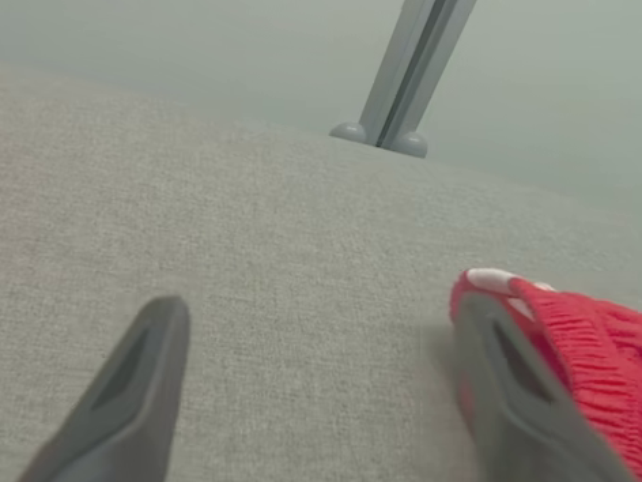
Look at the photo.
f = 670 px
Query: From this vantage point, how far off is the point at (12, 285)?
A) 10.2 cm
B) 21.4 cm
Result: B)
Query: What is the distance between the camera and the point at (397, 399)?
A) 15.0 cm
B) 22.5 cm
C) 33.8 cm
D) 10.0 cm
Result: B)
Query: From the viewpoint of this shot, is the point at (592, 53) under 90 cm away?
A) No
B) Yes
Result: B)
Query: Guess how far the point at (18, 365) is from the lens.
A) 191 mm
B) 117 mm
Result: A)
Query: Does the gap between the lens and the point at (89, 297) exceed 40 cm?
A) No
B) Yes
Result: A)
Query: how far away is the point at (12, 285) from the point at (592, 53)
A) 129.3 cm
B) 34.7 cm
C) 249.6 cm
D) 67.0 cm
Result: D)
